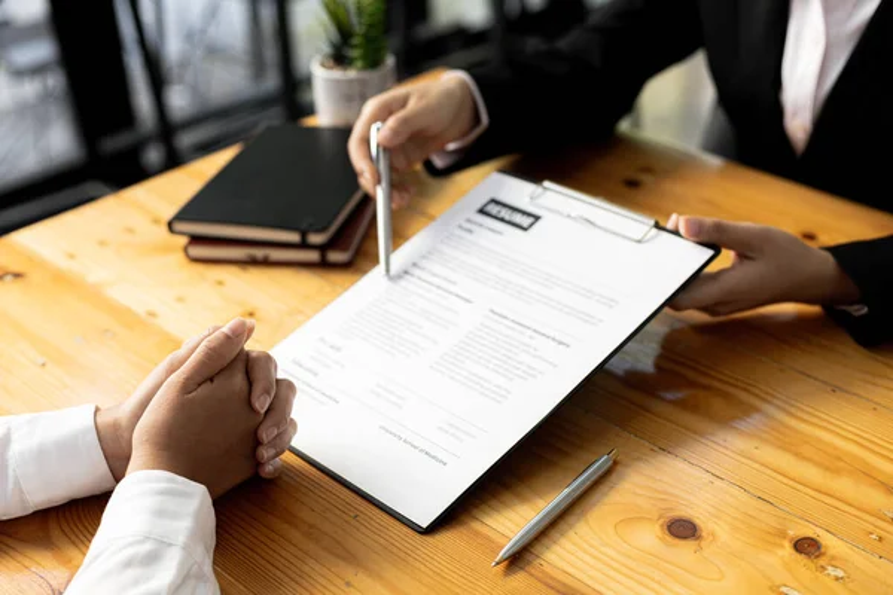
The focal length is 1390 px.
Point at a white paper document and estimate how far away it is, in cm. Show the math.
Pixel: (468, 344)
Endpoints: (304, 454), (664, 231)
Apparent span = √((664 - 304)² + (454 - 231)²) = 423 px
True span ≈ 28.9 cm
Distance from the camera = focal length × true span / apparent span = 1390 × 28.9 / 423 = 95.0 cm
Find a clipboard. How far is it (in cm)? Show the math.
Pixel: (497, 208)
Endpoints: (331, 476), (610, 203)
Apparent span = √((610 - 331)² + (476 - 203)²) = 390 px
True span ≈ 29.4 cm
Distance from the camera = focal length × true span / apparent span = 1390 × 29.4 / 390 = 104.8 cm
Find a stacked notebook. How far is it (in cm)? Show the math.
Pixel: (280, 203)
Endpoints: (171, 231), (356, 183)
Apparent span = √((356 - 171)² + (231 - 183)²) = 191 px
True span ≈ 14.7 cm
Distance from the camera = focal length × true span / apparent span = 1390 × 14.7 / 191 = 107.0 cm
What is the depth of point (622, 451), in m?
0.904
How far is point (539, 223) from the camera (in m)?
1.039
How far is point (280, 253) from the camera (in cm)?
105.3
